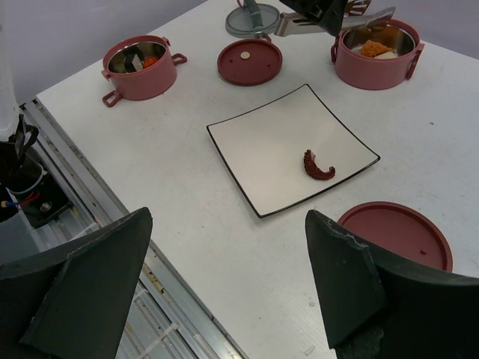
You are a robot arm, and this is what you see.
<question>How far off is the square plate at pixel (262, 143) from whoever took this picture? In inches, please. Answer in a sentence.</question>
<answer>The camera is separated from the square plate at pixel (262, 143) by 20.2 inches.</answer>
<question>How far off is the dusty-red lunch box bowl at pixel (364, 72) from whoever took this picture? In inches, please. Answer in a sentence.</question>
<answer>The camera is separated from the dusty-red lunch box bowl at pixel (364, 72) by 21.6 inches.</answer>
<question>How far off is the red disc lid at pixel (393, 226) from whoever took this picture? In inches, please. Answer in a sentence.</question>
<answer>The camera is separated from the red disc lid at pixel (393, 226) by 16.1 inches.</answer>
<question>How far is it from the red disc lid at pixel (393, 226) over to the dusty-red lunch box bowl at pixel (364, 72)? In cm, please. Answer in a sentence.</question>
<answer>The estimated distance from the dusty-red lunch box bowl at pixel (364, 72) to the red disc lid at pixel (393, 226) is 30.3 centimetres.</answer>
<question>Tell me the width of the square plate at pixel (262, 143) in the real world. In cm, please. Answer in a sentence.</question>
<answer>Side to side, the width of the square plate at pixel (262, 143) is about 21.5 centimetres.</answer>
